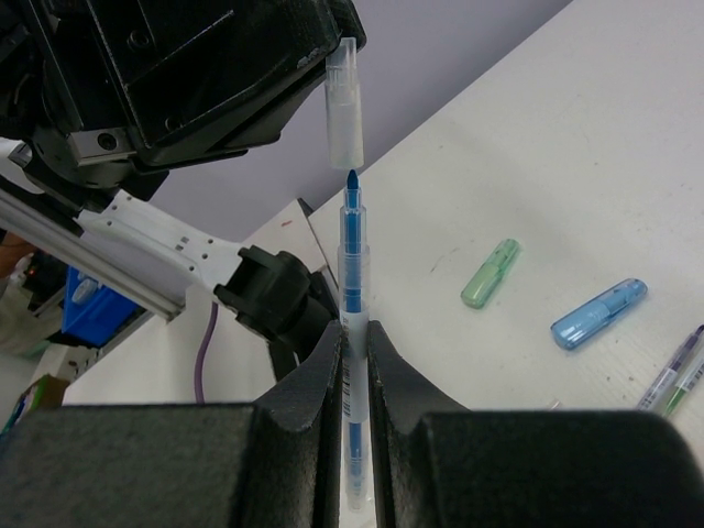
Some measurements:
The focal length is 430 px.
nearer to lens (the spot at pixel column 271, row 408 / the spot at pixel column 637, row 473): The spot at pixel column 637, row 473
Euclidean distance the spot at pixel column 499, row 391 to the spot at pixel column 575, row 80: 0.41 m
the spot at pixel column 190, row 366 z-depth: 0.66 m
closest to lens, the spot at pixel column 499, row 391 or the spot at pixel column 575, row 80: The spot at pixel column 499, row 391
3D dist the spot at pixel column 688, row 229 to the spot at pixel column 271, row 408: 0.43 m
